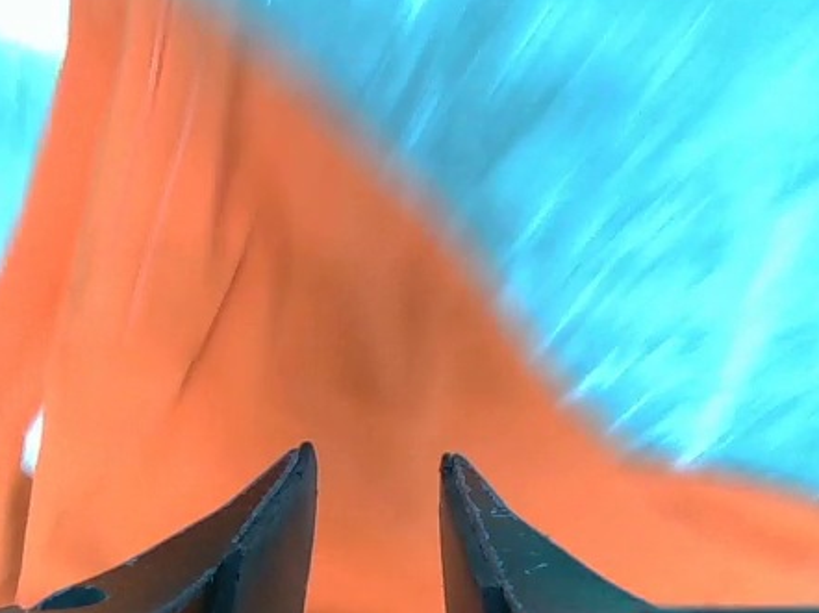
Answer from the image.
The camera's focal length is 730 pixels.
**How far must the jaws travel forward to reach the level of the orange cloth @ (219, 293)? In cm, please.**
6.4 cm

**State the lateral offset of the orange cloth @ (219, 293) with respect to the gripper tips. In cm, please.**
left 4.6 cm

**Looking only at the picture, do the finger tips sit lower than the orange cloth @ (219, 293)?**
yes

